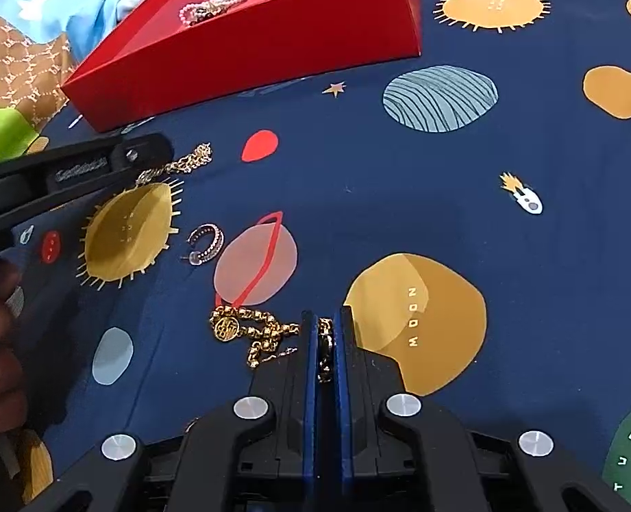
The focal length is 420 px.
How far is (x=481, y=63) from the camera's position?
172mm

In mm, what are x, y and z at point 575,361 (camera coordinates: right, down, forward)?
(70, 30, 97)

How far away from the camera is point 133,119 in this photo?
0.263 m

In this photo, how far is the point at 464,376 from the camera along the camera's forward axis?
108 mm

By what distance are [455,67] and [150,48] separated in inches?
6.54

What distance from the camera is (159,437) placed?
0.427 feet

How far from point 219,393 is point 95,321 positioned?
8.0 centimetres

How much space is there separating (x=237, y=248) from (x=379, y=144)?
2.78 inches

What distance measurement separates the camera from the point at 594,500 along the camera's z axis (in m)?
0.051

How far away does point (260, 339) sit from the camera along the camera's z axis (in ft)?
0.453

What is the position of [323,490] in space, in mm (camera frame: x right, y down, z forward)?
(2, 65, 105)

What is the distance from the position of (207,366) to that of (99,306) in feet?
0.239

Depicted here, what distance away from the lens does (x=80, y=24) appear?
0.405 meters

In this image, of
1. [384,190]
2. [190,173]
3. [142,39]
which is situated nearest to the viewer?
[384,190]

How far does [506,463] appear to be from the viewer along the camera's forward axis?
6.8 cm

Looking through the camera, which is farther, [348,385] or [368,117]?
[368,117]

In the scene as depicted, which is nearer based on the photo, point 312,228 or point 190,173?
point 312,228

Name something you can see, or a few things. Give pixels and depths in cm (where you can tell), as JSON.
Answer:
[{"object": "planet-print bedsheet", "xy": [530, 142], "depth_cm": 13.9}, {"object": "gold chain", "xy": [256, 335]}]
